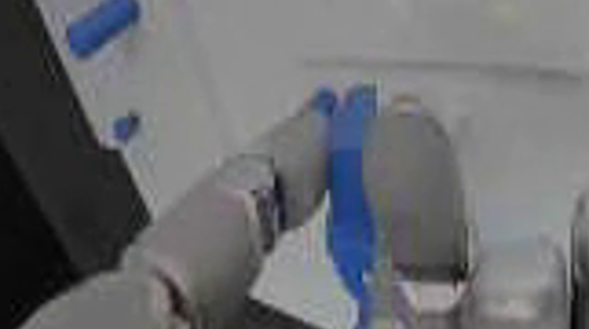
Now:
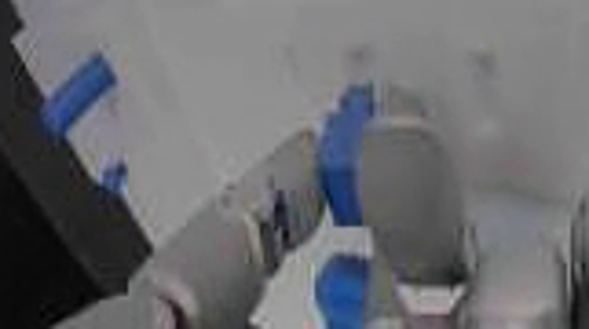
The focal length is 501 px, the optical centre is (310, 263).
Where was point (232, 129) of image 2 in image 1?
[252, 60]
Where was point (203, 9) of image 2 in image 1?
out of view
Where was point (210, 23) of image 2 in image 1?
out of view
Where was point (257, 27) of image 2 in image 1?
out of view
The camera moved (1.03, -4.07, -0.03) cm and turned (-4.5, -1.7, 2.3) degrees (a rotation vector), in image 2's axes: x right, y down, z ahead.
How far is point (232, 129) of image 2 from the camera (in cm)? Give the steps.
In image 1: (252, 60)
Lens distortion: too large to triangulate
Estimated depth ≈ 20.3 cm
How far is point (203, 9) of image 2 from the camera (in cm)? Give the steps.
In image 1: out of view, so can't triangulate
Estimated depth ≈ 16.6 cm
